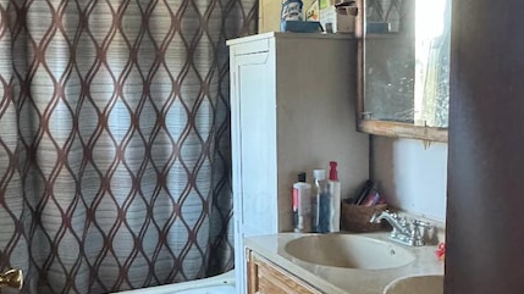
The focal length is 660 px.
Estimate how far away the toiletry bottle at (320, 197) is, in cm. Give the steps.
Opposite edges: (321, 169), (321, 233)
Real span ≈ 22.8 cm
Span in the image = 233 − 169 = 64 px
Depth = focal length × real span / span in the image = 660 × 22.8 / 64 = 235.1 cm
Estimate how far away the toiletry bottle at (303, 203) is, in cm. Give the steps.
Opposite edges: (301, 173), (302, 233)
Real span ≈ 21.1 cm
Span in the image = √((302 − 301)² + (233 − 173)²) = 60 px
Depth = focal length × real span / span in the image = 660 × 21.1 / 60 = 232.1 cm
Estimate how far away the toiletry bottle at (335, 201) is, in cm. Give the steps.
Opposite edges: (333, 161), (336, 232)
Real span ≈ 25.5 cm
Span in the image = √((336 − 333)² + (232 − 161)²) = 71 px
Depth = focal length × real span / span in the image = 660 × 25.5 / 71 = 237.0 cm
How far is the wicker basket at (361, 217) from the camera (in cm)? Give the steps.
Opposite edges: (341, 208), (387, 208)
Real span ≈ 16.7 cm
Span in the image = 387 − 341 = 46 px
Depth = focal length × real span / span in the image = 660 × 16.7 / 46 = 239.6 cm
